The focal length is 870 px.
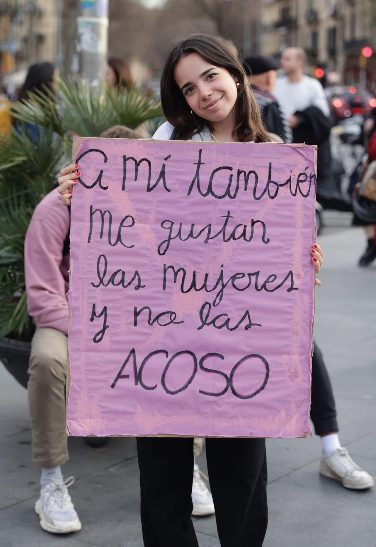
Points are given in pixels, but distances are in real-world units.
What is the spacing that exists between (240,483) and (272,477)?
140 cm

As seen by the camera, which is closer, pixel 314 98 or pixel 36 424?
pixel 36 424

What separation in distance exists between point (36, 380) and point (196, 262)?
3.97 ft

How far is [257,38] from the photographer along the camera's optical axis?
77580 mm

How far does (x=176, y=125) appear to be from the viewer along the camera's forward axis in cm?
257

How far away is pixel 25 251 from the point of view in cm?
352

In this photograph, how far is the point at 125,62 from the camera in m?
6.36

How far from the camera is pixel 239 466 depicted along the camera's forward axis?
2.38 metres

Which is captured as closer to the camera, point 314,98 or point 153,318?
point 153,318

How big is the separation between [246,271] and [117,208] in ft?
1.27

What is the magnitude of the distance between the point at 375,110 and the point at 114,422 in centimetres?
796

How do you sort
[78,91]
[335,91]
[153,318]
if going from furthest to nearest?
[335,91] → [78,91] → [153,318]

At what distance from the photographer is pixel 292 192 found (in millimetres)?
2374

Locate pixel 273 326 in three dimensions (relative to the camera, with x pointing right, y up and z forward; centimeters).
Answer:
(23, -14, 236)

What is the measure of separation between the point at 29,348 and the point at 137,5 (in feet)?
221

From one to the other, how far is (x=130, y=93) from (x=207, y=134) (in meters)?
1.99

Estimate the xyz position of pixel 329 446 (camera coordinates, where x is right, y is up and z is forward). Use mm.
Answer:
(596, -732, 3669)

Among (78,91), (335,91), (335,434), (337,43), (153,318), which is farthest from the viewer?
(337,43)

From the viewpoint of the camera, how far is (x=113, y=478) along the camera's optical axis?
370 centimetres

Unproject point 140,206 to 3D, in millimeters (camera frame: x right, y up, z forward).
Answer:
(-129, 181, 2369)

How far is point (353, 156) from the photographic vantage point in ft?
56.3

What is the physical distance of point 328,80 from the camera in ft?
95.3

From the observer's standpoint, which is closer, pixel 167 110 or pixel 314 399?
pixel 167 110
